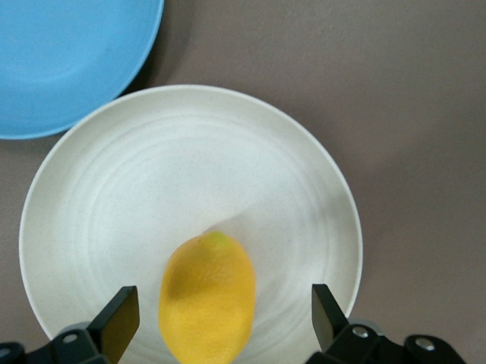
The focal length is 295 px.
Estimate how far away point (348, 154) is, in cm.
20.8
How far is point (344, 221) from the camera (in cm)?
18.6
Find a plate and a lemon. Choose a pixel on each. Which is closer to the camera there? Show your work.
Plate: at (152, 189), depth ≈ 19.7 cm
Lemon: at (207, 299), depth ≈ 15.9 cm
Compare the depths: 15.9 < 19.7
Closer to the camera: lemon
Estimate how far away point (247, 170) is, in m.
0.192
